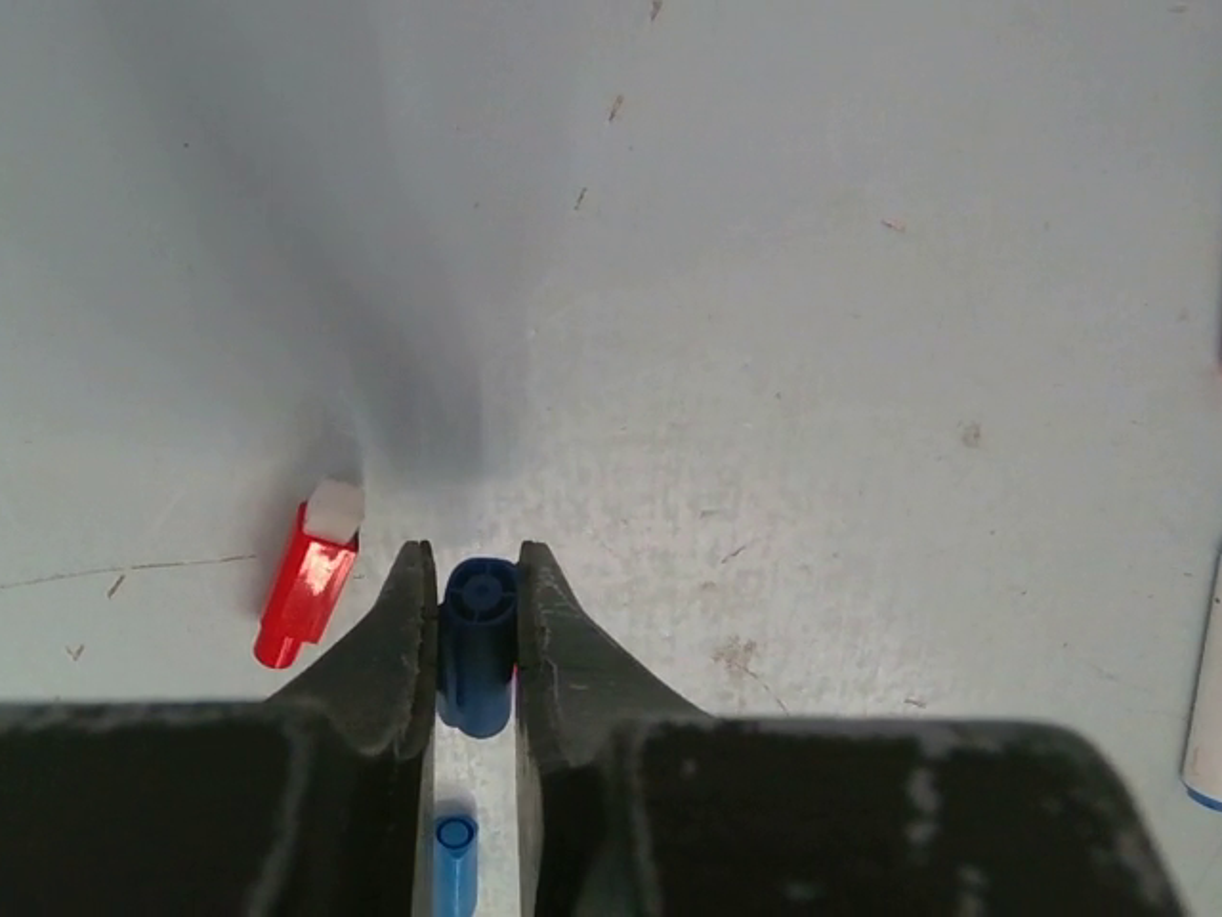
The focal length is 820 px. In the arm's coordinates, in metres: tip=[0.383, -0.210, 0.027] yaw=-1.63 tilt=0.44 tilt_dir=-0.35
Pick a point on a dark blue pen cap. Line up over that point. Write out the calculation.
Dark blue pen cap: pixel (478, 640)
Spot straight below the gripper: (472, 509)
Offset right in the image: about -0.004 m
Offset up in the image: about 0.004 m
Image right, in the arm's axes = (cos(yaw), sin(yaw)) = (cos(-1.63), sin(-1.63)) = (-0.059, -0.998)
Image up, in the arm's axes = (-sin(yaw), cos(yaw)) = (0.998, -0.059)
Move = offset right * image right + offset up * image up = -0.004 * (-0.059, -0.998) + 0.004 * (0.998, -0.059) = (0.004, 0.004) m
New position = tip + move = (0.383, -0.210) + (0.004, 0.004) = (0.387, -0.206) m
Length of the move = sqrt(0.004^2 + 0.004^2) = 0.006 m
Already lined up (within 0.02 m)? 0.006 < 0.02, so yes
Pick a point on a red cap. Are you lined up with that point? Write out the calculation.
Red cap: pixel (308, 574)
Spot straight below the gripper: (472, 509)
Offset right in the image: about -0.033 m
Offset up in the image: about -0.004 m
Image right, in the arm's axes = (cos(yaw), sin(yaw)) = (cos(-1.63), sin(-1.63)) = (-0.059, -0.998)
Image up, in the arm's axes = (-sin(yaw), cos(yaw)) = (0.998, -0.059)
Move = offset right * image right + offset up * image up = -0.033 * (-0.059, -0.998) + (-0.004) * (0.998, -0.059) = (-0.002, 0.033) m
New position = tip + move = (0.383, -0.210) + (-0.002, 0.033) = (0.381, -0.177) m
Length of the move = sqrt((-0.002)^2 + 0.033^2) = 0.033 m
Lined up (within 0.02 m)? 0.033 >= 0.02, so no
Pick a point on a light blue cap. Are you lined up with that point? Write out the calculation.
Light blue cap: pixel (453, 860)
Spot straight below the gripper: (472, 509)
Offset right in the image: about -0.006 m
Offset up in the image: about -0.097 m
Image right, in the arm's axes = (cos(yaw), sin(yaw)) = (cos(-1.63), sin(-1.63)) = (-0.059, -0.998)
Image up, in the arm's axes = (-sin(yaw), cos(yaw)) = (0.998, -0.059)
Move = offset right * image right + offset up * image up = -0.006 * (-0.059, -0.998) + (-0.097) * (0.998, -0.059) = (-0.096, 0.012) m
New position = tip + move = (0.383, -0.210) + (-0.096, 0.012) = (0.287, -0.198) m
Length of the move = sqrt((-0.096)^2 + 0.012^2) = 0.097 m
Lined up (within 0.02 m)? 0.097 >= 0.02, so no
